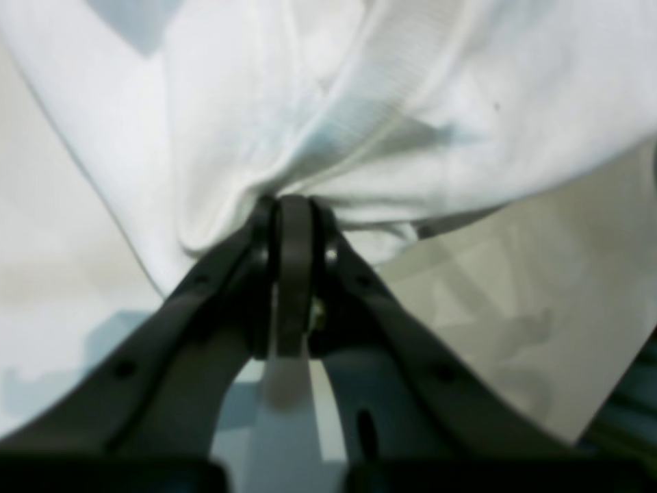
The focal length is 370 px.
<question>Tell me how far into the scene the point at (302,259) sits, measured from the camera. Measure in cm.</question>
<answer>approx. 9.3 centimeters</answer>
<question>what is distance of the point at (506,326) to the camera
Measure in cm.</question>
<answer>approx. 15.7 centimeters</answer>
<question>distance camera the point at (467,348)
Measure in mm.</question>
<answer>approx. 150 millimeters</answer>
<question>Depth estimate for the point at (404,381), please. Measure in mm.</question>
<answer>approx. 62 millimeters</answer>
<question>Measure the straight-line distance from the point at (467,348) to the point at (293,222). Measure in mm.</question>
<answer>approx. 94 millimeters</answer>
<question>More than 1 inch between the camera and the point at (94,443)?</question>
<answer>yes</answer>
